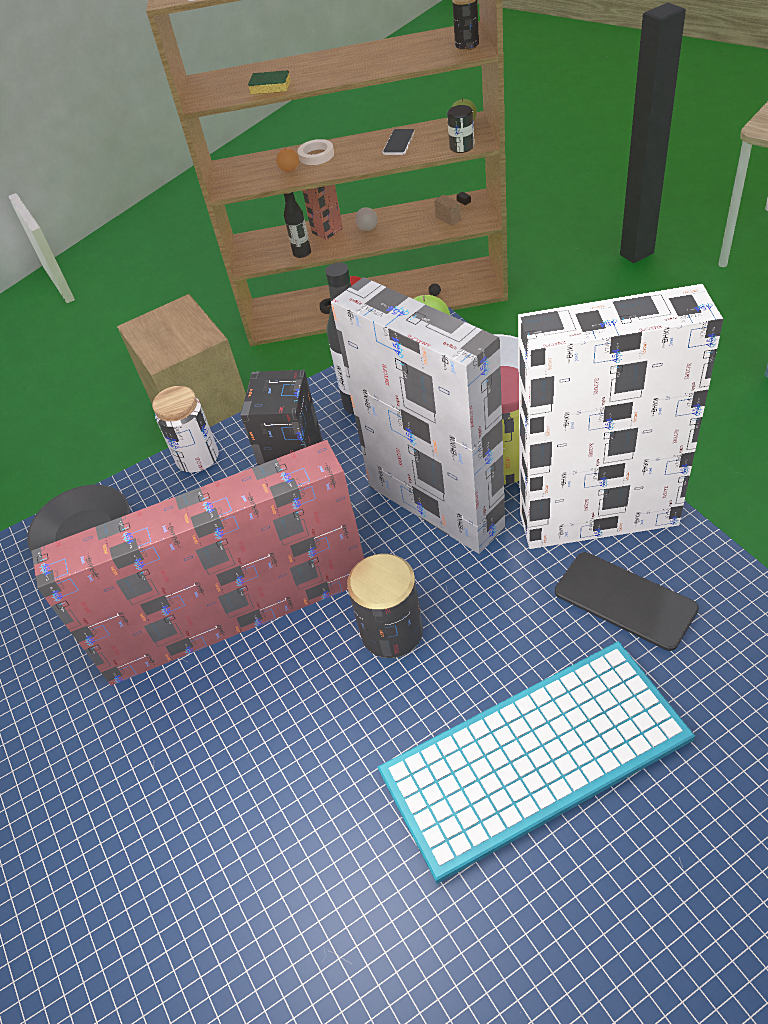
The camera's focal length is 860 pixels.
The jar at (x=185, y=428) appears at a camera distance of 1.161 meters.
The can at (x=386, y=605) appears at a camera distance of 0.913 meters.
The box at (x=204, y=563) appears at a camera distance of 0.934 meters.
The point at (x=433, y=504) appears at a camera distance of 1.075 meters.
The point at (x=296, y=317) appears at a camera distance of 2.979 meters.
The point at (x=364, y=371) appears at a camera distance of 0.984 meters.
